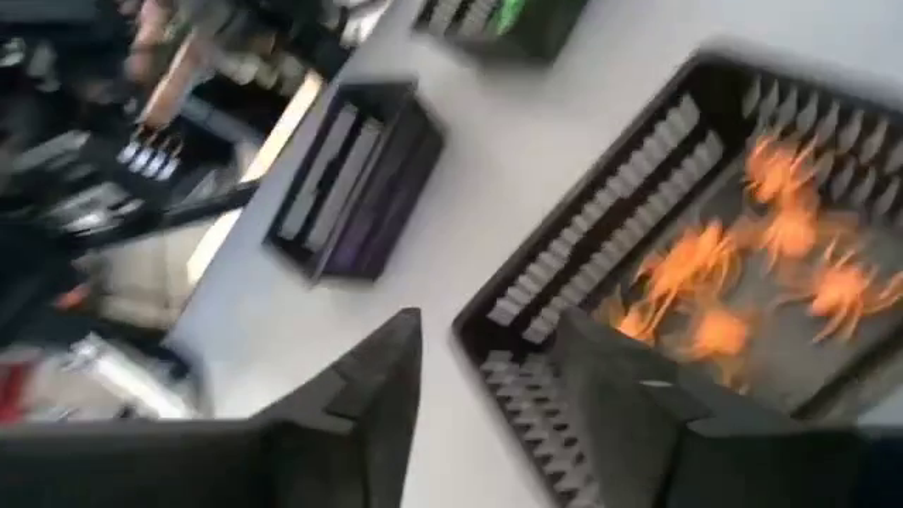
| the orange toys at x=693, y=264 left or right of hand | right |
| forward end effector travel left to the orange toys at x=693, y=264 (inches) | 3.1 |
